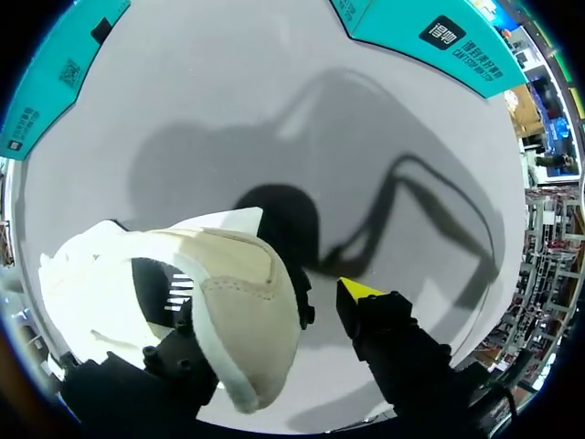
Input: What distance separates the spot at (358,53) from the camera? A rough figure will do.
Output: Looks like 16 cm.
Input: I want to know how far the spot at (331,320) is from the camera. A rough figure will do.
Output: The camera is 16 cm from the spot at (331,320).
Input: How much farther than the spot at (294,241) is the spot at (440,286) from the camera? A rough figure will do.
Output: Approximately 3 cm.
